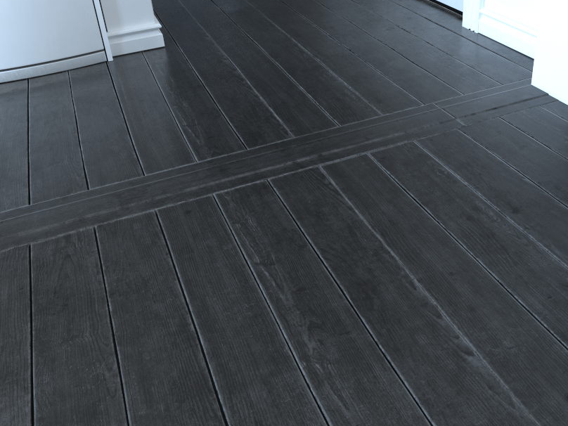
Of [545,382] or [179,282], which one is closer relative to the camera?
[545,382]

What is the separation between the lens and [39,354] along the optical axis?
4.64ft

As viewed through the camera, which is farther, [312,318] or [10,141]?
[10,141]

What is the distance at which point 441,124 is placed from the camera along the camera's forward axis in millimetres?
2099

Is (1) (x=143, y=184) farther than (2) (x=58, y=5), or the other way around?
(2) (x=58, y=5)

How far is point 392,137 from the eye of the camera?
6.75ft

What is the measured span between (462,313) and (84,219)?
3.56ft

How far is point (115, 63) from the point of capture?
2.85 meters

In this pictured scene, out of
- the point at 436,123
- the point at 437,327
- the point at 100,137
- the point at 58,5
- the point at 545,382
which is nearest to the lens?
the point at 545,382

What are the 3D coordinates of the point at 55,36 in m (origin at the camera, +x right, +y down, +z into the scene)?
(-1.02, -0.78, 2.71)

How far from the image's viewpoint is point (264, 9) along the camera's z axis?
335cm

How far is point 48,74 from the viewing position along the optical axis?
280 cm

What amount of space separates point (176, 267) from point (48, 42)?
1.62m

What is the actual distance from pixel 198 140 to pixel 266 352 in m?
1.01

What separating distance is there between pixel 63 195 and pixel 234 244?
2.06ft

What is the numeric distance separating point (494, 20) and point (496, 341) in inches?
72.0

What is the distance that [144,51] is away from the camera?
2.95 m

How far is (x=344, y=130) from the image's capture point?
212cm

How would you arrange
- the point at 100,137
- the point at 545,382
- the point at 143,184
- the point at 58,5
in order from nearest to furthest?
the point at 545,382
the point at 143,184
the point at 100,137
the point at 58,5

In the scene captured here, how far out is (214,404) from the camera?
126cm

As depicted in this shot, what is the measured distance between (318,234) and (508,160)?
67cm

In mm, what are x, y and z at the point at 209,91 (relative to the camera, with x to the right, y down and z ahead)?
(-303, -498, 2503)

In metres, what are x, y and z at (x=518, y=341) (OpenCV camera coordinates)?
(0.49, 0.27, 1.32)
